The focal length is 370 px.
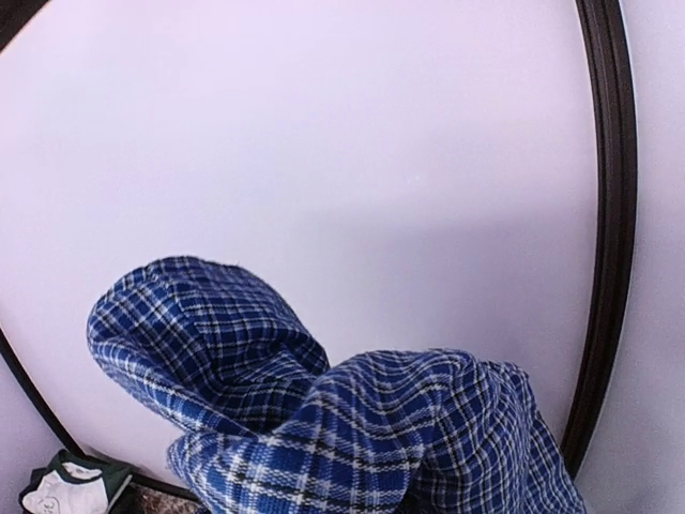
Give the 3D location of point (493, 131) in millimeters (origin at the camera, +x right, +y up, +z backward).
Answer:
(140, 110, -286)

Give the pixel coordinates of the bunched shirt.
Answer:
[353,428]

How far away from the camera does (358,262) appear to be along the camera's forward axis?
0.367 m

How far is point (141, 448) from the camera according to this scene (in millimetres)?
658

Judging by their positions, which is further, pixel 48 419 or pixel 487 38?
pixel 48 419

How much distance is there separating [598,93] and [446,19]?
0.143 metres

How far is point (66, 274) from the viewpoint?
0.493m

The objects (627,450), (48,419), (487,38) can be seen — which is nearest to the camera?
(487,38)

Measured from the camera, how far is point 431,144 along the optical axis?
0.304 metres

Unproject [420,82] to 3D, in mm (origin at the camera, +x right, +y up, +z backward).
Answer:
(74, 148, -282)

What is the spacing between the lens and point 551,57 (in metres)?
0.243

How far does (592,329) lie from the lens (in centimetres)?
31.6

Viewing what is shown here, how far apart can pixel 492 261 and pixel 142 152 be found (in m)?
0.393

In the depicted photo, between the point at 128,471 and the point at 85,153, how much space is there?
0.699 m

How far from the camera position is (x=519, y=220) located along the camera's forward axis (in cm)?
31.1

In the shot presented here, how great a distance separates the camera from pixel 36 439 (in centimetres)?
70.5

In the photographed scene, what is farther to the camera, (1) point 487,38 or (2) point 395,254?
(2) point 395,254

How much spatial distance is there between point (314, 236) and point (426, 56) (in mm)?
201
